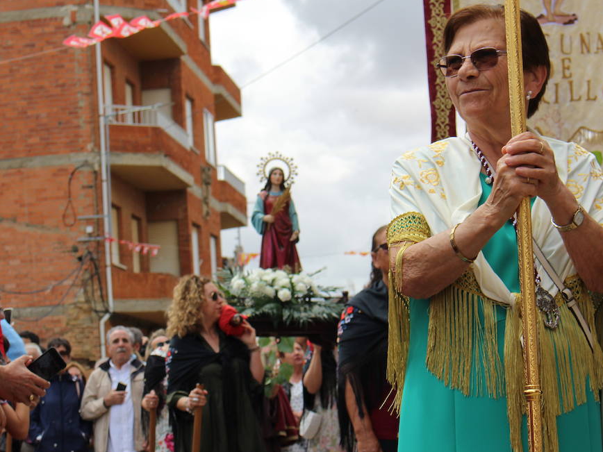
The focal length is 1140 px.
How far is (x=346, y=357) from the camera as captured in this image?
311 inches

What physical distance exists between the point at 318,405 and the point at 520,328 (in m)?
7.54

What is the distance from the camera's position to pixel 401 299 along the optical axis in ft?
11.5

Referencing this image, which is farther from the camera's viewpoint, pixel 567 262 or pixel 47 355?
pixel 47 355

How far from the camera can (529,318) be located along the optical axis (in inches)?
120

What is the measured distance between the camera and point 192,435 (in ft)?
32.3

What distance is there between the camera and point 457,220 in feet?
11.2

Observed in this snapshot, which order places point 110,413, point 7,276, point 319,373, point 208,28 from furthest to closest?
1. point 208,28
2. point 7,276
3. point 110,413
4. point 319,373

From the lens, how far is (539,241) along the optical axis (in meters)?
3.40

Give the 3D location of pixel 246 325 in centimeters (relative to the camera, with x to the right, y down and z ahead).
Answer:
(-48, 86, 986)

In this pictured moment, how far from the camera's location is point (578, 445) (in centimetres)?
332

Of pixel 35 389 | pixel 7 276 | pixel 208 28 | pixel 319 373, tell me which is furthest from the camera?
pixel 208 28

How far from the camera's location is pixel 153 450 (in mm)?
11471

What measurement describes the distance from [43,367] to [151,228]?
27151 mm

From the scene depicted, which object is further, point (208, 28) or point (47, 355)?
point (208, 28)

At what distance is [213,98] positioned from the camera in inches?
1472

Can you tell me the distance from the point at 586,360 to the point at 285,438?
25.3 ft

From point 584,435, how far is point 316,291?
697cm

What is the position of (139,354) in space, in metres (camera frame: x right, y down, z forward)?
(-2.29, 1.82, 16.16)

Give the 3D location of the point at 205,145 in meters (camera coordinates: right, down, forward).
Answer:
(-3.02, -2.55, 35.92)

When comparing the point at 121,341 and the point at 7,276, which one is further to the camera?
the point at 7,276

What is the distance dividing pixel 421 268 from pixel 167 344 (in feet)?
29.0

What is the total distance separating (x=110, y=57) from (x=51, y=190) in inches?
159
